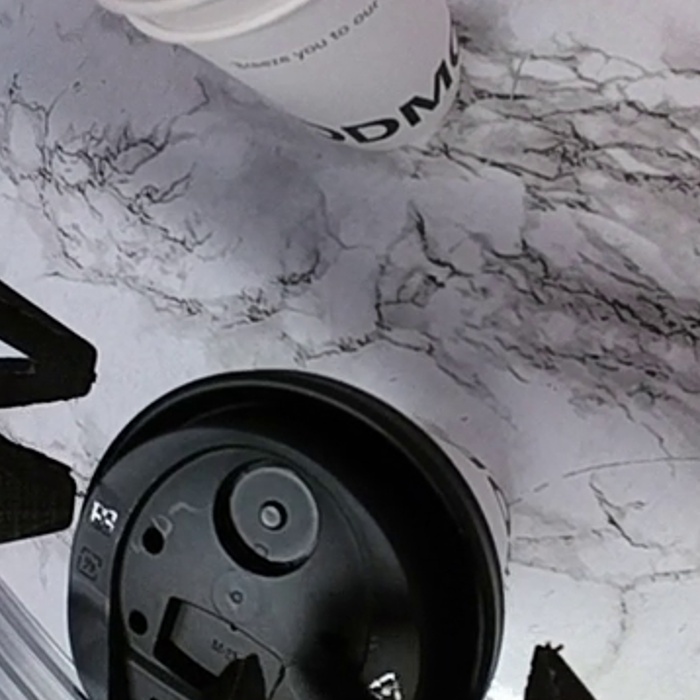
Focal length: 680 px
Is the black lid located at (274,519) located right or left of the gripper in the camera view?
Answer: Left.
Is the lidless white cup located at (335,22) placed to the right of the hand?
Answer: No.
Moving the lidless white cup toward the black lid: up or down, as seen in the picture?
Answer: Down.
